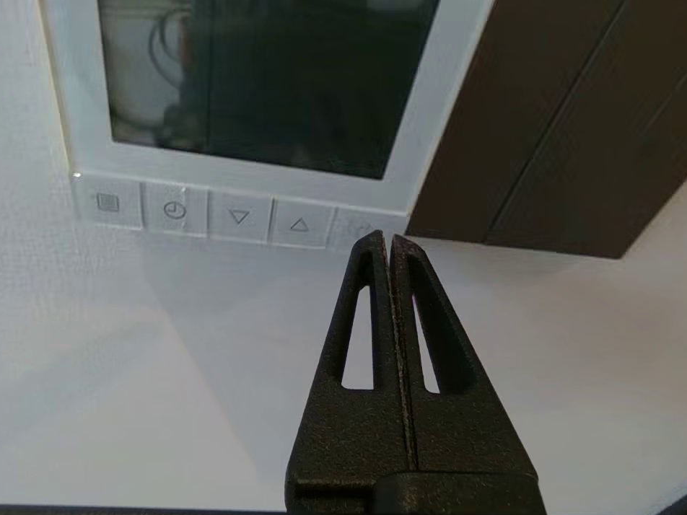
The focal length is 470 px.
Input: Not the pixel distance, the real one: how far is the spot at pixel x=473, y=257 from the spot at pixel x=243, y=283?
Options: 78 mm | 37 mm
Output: 78 mm
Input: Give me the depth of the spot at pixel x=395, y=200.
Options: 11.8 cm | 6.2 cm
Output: 11.8 cm
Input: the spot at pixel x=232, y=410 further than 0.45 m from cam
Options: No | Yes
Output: No
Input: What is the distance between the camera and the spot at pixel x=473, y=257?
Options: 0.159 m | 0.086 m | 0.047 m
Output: 0.159 m
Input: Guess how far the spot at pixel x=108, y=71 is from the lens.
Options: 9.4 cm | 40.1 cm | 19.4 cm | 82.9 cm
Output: 9.4 cm
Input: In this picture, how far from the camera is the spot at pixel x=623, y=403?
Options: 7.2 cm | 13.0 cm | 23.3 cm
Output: 23.3 cm
